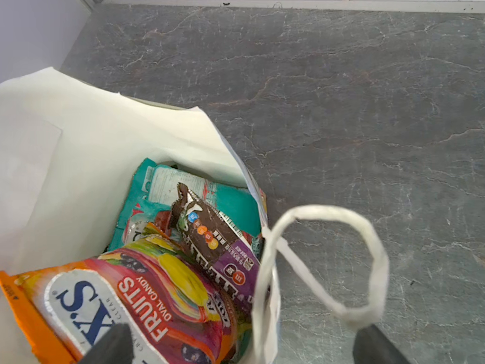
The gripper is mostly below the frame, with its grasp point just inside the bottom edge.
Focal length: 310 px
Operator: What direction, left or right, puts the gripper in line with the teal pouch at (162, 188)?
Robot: Left.
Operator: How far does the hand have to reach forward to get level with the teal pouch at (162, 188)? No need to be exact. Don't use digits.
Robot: Twenty centimetres.
